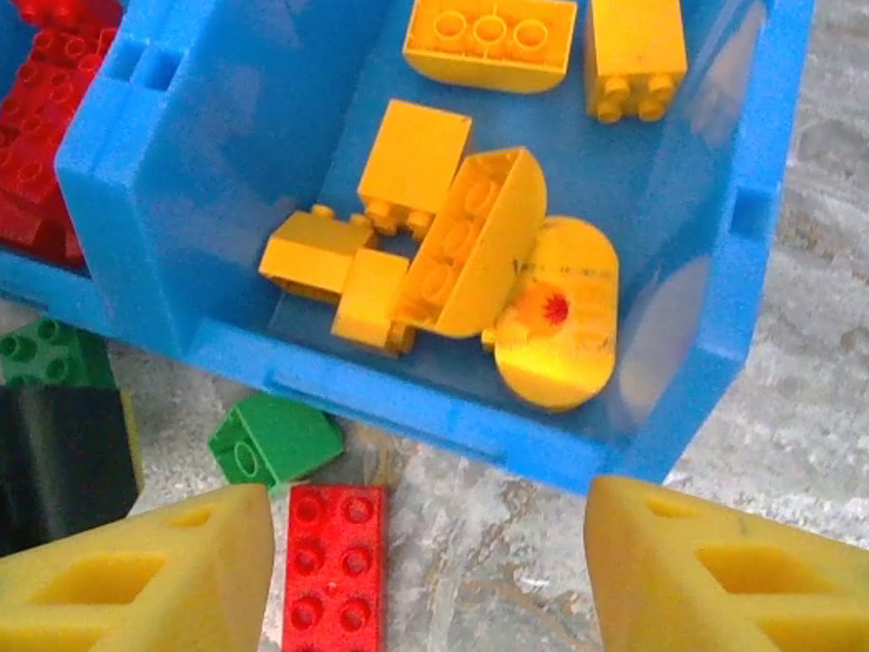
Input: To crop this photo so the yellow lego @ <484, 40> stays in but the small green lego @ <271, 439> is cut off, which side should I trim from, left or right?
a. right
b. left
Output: b. left
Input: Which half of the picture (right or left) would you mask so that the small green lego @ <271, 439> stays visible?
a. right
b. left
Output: a. right
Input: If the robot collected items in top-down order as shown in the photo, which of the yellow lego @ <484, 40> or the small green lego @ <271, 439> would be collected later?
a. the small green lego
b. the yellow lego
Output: a. the small green lego
